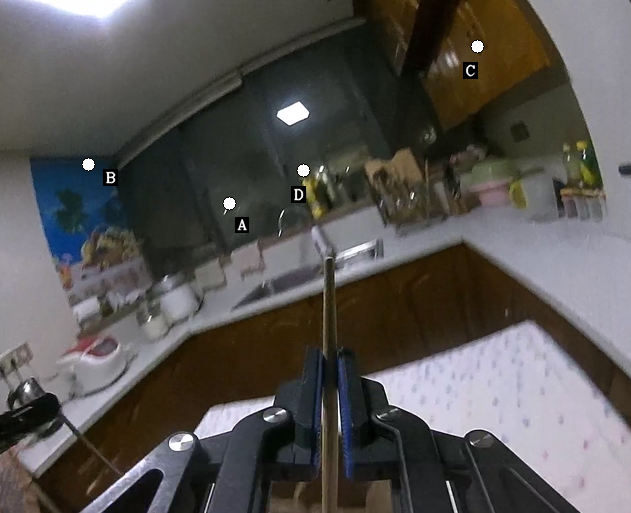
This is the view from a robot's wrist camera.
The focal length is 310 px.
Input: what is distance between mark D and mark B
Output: Approx. 1.77 meters
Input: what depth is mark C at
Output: Approx. 0.76 meters
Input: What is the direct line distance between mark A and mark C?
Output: Approx. 1.82 meters
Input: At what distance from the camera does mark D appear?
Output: Approx. 1.95 meters
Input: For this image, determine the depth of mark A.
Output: Approx. 2.11 meters
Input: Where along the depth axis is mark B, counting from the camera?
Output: Approx. 1.88 meters
